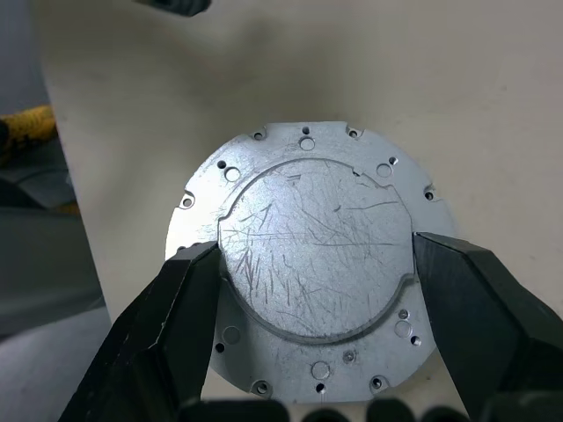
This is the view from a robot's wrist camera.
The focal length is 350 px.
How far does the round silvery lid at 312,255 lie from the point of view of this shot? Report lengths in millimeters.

Approx. 98 millimeters.

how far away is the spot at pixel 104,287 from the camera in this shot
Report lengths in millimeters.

Approx. 137 millimeters.

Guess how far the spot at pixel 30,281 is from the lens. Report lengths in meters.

Approx. 0.223 meters.

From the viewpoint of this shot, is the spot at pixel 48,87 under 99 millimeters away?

No.

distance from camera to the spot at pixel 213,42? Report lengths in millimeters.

Approx. 164 millimeters.

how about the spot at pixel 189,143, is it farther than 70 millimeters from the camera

Yes.

